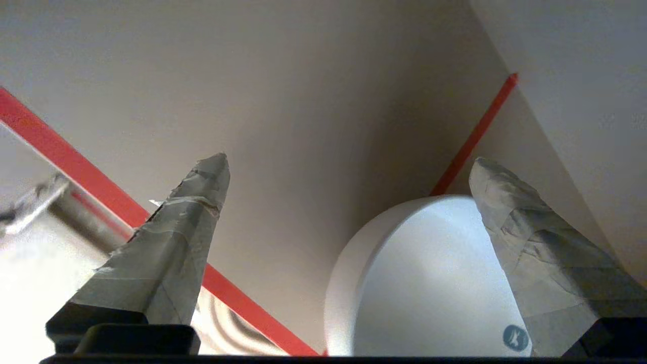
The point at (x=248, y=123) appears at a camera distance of 0.17 m.
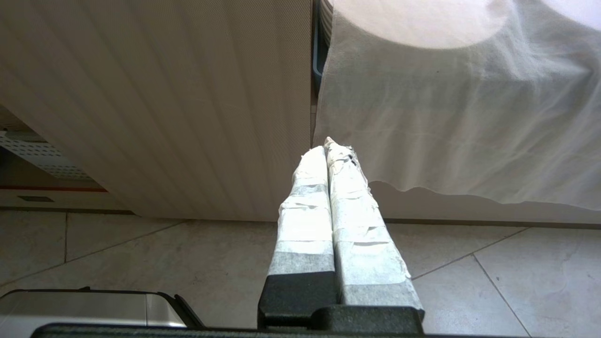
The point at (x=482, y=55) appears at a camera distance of 0.35 m.
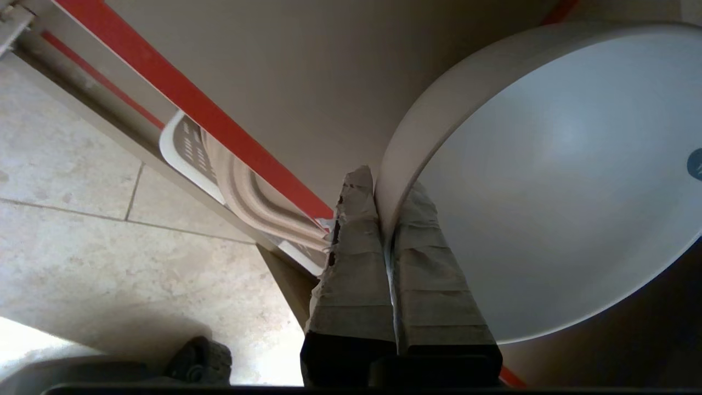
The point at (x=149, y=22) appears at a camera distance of 0.12 m.
